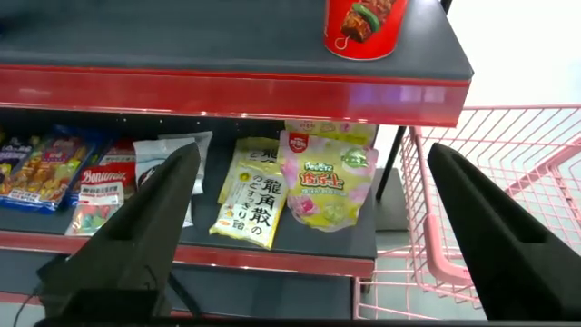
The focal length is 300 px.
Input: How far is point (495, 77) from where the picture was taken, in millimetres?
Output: 1727 mm
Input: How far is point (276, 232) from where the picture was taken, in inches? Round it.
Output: 24 in
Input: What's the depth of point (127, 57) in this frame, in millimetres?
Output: 270 mm
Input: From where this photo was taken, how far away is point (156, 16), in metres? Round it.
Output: 0.32 m
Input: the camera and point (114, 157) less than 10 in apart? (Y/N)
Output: N
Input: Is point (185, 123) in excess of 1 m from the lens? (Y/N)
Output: N
